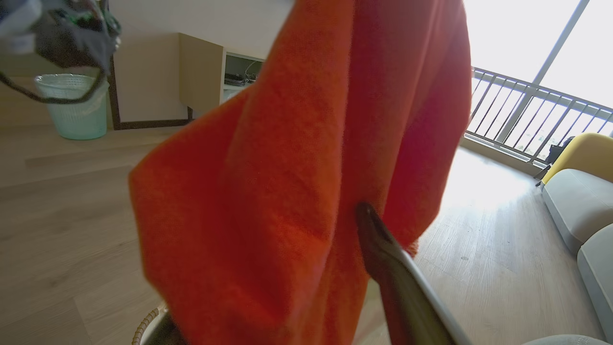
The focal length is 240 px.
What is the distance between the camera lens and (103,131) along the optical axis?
3.667 ft

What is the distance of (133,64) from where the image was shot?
1167mm

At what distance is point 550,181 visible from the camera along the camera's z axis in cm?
205.2

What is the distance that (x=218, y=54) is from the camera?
3.716ft

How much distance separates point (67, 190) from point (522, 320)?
1.58m

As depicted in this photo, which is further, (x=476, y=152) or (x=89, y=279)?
(x=476, y=152)

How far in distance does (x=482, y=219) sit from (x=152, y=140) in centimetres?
186.5

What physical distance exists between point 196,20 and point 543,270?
6.965ft

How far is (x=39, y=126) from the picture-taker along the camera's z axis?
1065mm

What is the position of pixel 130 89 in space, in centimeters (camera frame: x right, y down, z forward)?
(-90.1, -42.3, 120.5)

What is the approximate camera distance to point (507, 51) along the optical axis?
2.72m

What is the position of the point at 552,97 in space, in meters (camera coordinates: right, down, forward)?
(2.804, -0.847, 2.570)

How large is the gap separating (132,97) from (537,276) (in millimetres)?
2116

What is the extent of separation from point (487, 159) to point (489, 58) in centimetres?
124.2

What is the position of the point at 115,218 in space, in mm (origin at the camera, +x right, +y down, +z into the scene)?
(-585, 143, 719)

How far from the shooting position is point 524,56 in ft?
8.64

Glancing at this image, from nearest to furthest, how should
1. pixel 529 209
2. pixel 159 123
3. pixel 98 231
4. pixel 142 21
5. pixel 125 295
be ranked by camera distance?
pixel 125 295, pixel 98 231, pixel 142 21, pixel 159 123, pixel 529 209

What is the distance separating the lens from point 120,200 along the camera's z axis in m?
0.79

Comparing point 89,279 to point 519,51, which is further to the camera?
point 519,51

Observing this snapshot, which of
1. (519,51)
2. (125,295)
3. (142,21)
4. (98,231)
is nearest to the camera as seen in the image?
(125,295)

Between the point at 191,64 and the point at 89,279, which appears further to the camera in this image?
the point at 191,64

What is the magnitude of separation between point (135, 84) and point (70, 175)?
1.965ft

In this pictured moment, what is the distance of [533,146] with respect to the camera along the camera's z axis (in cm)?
279.8
